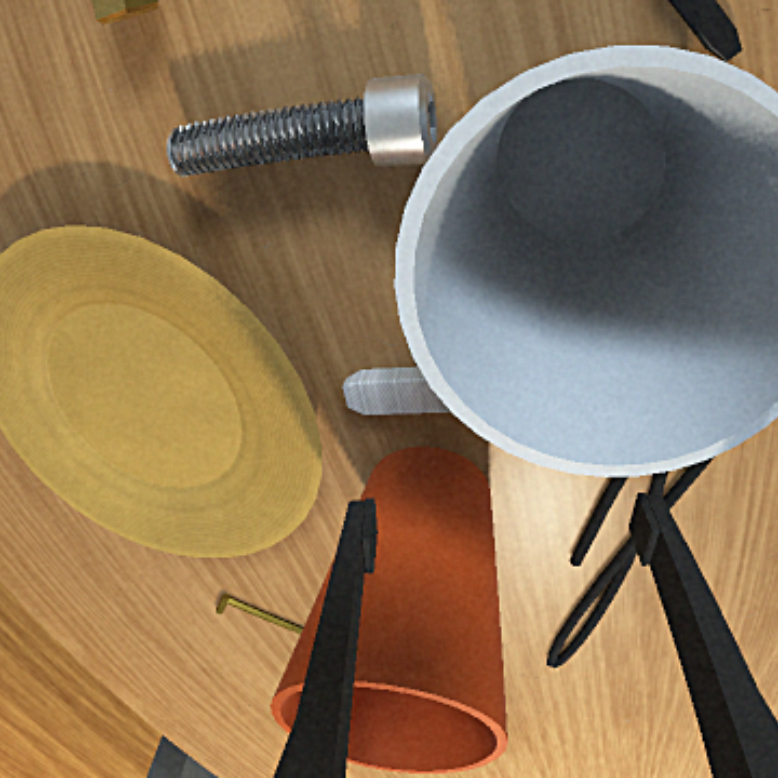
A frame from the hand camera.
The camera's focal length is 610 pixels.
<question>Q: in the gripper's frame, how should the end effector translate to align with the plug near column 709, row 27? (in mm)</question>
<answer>right 54, then up 121</answer>
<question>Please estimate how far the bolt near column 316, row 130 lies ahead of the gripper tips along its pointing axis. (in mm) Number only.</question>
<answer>49</answer>
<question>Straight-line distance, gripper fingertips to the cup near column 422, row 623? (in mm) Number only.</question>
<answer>40</answer>
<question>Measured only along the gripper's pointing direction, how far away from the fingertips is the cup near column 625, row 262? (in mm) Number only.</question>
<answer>40</answer>
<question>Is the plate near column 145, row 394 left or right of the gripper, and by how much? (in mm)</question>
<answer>left 135</answer>
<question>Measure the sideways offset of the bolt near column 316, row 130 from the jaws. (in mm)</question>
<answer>left 50</answer>
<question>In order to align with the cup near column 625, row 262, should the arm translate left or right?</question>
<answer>right</answer>
